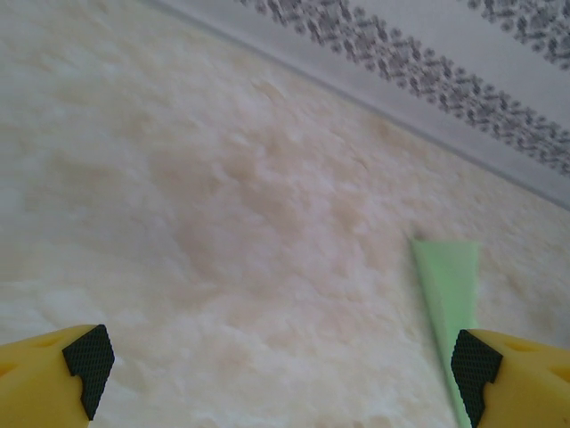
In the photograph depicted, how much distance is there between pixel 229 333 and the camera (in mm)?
287

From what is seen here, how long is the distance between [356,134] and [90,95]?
0.333 m

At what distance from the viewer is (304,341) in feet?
1.019

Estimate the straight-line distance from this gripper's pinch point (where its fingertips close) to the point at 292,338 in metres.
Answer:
0.226

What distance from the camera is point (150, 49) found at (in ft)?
1.325

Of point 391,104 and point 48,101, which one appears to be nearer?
point 48,101

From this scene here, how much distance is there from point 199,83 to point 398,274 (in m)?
0.321

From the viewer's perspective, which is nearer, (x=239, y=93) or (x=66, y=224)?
(x=66, y=224)

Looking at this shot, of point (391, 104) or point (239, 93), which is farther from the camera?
point (391, 104)

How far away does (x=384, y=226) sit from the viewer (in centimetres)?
42.9

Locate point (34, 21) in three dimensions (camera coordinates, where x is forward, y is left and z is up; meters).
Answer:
(0.353, 0.249, 0.198)

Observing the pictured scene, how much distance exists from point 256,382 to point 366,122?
393 millimetres

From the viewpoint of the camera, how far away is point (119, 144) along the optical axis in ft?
1.072

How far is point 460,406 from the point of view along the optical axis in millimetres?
349

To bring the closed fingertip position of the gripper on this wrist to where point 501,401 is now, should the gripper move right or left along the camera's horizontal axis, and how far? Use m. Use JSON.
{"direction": "right", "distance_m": 0.048}

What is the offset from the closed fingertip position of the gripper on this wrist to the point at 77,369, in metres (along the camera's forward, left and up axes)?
(-0.013, 0.048, -0.001)

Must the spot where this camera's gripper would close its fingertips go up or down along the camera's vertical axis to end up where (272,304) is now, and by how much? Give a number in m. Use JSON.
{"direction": "down", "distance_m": 0.044}

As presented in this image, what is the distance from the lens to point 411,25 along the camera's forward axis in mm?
469

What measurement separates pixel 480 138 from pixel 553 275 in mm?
250

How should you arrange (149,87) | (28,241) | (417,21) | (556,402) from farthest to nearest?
(417,21), (149,87), (28,241), (556,402)

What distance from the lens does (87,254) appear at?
0.269m

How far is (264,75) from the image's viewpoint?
47.1 cm

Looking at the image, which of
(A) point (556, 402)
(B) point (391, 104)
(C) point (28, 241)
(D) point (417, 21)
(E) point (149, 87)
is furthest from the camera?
(B) point (391, 104)

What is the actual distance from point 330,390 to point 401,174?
314 millimetres

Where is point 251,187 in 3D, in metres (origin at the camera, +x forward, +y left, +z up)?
(0.369, 0.029, 0.031)

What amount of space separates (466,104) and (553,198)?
0.320 metres

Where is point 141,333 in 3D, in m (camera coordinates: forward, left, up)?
(0.258, 0.102, -0.087)
